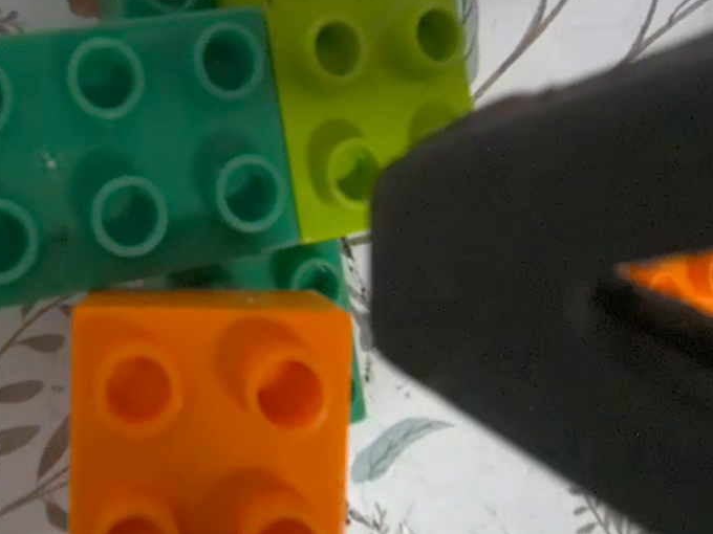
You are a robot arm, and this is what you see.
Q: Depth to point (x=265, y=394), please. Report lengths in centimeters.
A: around 7.4 centimeters
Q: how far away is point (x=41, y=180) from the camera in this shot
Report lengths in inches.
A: around 3.1 inches
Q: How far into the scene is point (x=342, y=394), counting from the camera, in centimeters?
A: around 7.6 centimeters
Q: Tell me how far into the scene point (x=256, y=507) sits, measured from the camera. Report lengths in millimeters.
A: around 73 millimeters
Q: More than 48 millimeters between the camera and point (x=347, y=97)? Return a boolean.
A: true
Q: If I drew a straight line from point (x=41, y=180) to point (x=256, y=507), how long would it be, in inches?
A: around 1.7 inches
